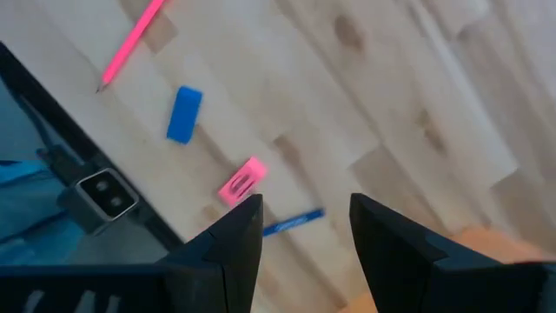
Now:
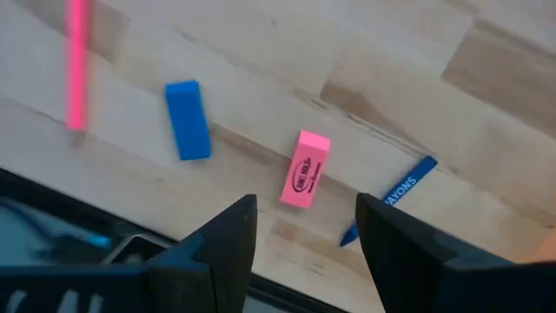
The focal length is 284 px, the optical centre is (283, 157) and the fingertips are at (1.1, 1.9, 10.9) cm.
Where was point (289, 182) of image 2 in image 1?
[229, 184]
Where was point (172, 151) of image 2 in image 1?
[164, 128]
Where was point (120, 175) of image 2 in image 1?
[118, 125]
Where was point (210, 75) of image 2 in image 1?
[213, 94]
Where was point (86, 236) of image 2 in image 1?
[73, 154]
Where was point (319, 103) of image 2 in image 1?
[270, 145]
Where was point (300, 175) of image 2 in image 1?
[237, 183]
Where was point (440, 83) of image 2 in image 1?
[345, 171]
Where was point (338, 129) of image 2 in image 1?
[275, 165]
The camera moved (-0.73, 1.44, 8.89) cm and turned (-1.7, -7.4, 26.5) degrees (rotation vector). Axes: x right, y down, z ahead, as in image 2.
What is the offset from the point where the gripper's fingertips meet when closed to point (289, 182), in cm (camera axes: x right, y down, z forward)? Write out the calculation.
Same point in image 1: (229, 184)
Lens distortion: small
Corrected for the turn = (229, 184) rotated by (1.7, 7.4, -26.5) degrees = (281, 188)
Shift in x = 281 - 289 = -8 px, too small to triangulate
Depth ≈ 19.2 cm
Right of the camera = (x - centre x) · depth / focal length = (289 - 283) · 19.2 / 284 = 0.4 cm
Down from the camera = (y - centre y) · depth / focal length = (182 - 157) · 19.2 / 284 = 1.7 cm
Offset = (right, down, depth) - fingertips = (0.4, 1.7, 19.2) - (1.1, 1.9, 10.9) = (-0.7, -0.2, 8.3) cm
Between the fingers? no
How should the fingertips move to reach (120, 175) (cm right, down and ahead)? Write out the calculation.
Same point in image 1: (118, 125)
Lens distortion: small
Corrected for the turn = (118, 125) rotated by (1.7, 7.4, -26.5) degrees = (164, 183)
Shift in x = 164 - 120 = 44 px
Pixels from centre = 164 - 283 = -119 px
Depth = (focal length · move right - pixels from centre · move ahead) / shift = (284 · (-0.73) - (-119) · 8.89) / 44 = (-207.32 - (-1057.91)) / 44 = 850.59 / 44 = 19.3 cm
Right of the camera ≈ -11.2 cm
Down from the camera ≈ 1.2 cm
Offset = (right, down, depth) - fingertips = (-11.2, 1.2, 19.3) - (1.1, 1.9, 10.9) = (-12.3, -0.7, 8.4) cm
Between the fingers? no
